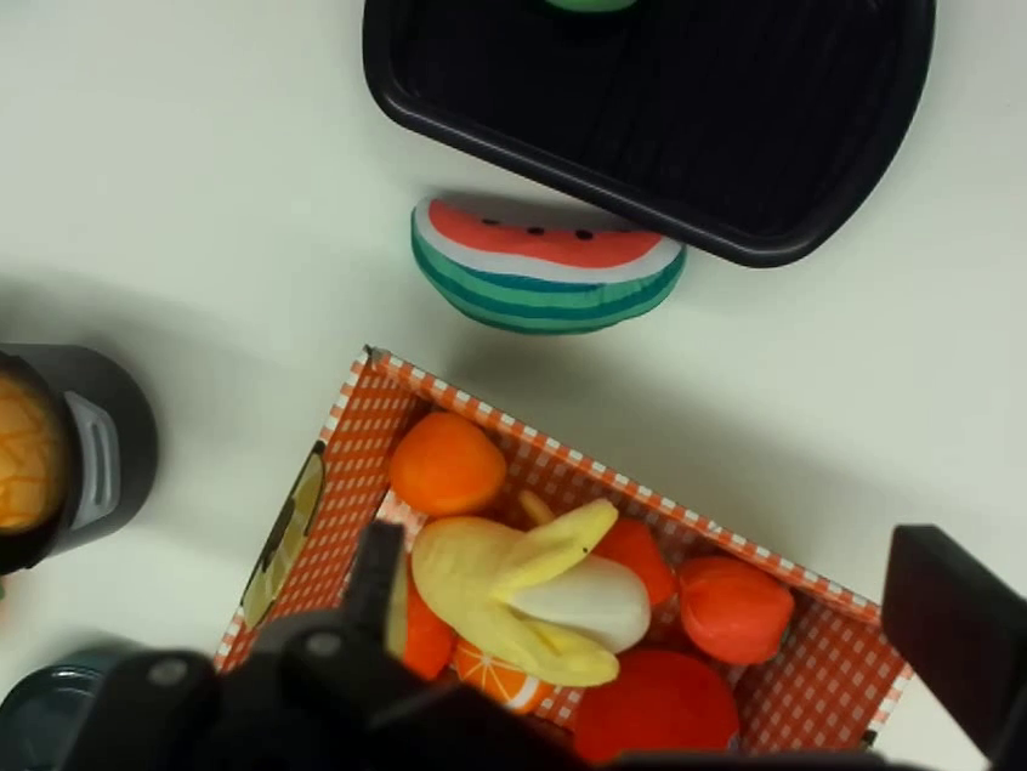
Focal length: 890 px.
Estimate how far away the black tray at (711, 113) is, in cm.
40.7
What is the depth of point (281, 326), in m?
0.48
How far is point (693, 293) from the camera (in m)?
0.45
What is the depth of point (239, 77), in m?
0.47
